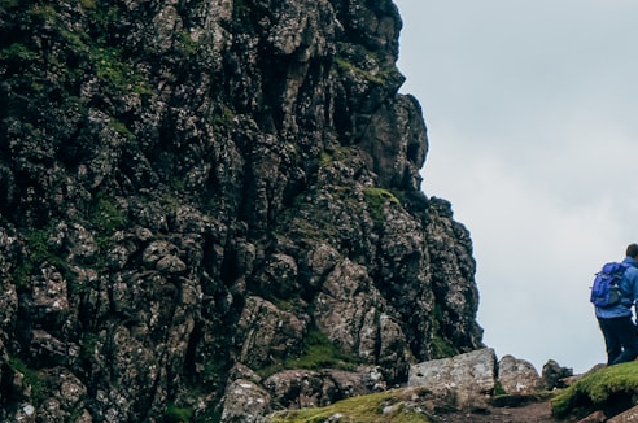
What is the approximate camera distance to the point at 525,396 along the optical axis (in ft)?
190

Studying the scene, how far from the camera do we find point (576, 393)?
51801mm

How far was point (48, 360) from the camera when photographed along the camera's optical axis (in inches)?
3221

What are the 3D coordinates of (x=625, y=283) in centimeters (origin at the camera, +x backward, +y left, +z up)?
(-5173, -1587, -371)

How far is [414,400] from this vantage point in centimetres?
5577

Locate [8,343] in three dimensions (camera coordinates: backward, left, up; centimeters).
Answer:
(-8077, 2332, -1000)

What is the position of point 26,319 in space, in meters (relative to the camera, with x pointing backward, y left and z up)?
(-82.73, 22.51, -8.44)

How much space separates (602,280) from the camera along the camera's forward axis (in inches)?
2048

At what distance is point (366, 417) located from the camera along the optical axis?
54.2 meters

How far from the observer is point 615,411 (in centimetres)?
4919

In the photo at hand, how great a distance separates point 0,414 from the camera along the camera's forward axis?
76757 millimetres

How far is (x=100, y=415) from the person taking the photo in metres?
81.6
